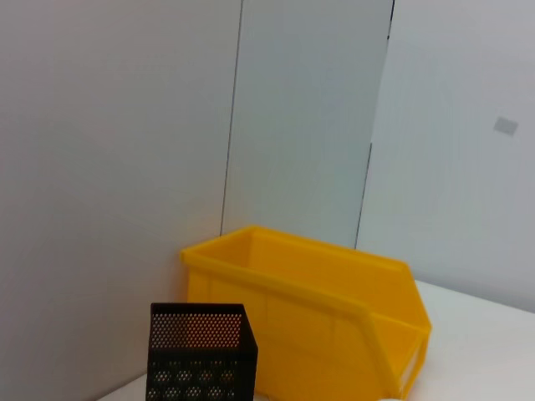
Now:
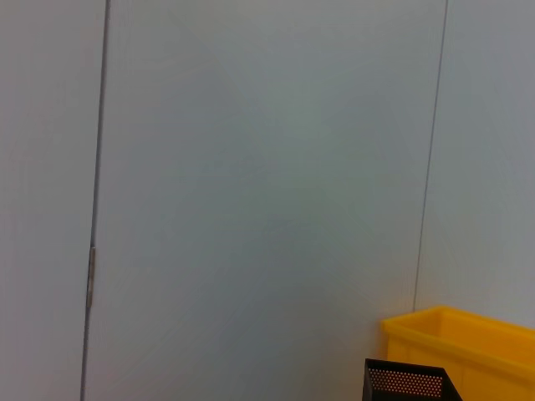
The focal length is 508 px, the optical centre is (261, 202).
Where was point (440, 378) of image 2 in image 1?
[239, 316]
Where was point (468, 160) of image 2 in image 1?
[282, 61]
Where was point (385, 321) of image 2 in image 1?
[185, 251]
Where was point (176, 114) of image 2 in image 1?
out of view
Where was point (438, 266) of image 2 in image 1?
[248, 184]
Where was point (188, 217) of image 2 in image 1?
out of view
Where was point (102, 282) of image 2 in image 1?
out of view
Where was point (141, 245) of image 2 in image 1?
out of view
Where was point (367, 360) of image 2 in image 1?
[152, 305]
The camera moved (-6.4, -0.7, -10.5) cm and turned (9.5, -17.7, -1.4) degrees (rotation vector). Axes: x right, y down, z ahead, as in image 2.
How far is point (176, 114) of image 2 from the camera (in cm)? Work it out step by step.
In image 1: out of view, so can't triangulate
Estimated depth ≈ 40.3 cm
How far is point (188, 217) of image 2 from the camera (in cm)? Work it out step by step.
In image 1: out of view, so can't triangulate
Estimated depth ≈ 41.8 cm
